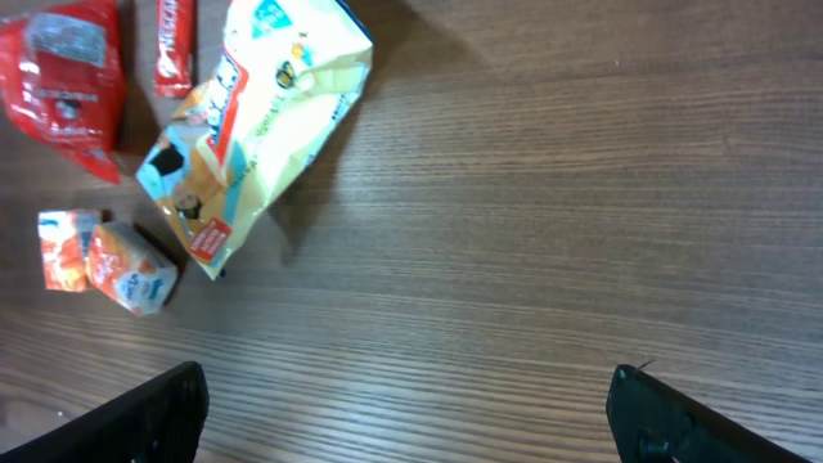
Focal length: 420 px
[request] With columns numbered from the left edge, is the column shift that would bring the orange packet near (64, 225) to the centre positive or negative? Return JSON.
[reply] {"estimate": "positive"}
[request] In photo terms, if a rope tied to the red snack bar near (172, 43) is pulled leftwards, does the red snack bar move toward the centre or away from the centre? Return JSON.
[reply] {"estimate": "away from the centre"}
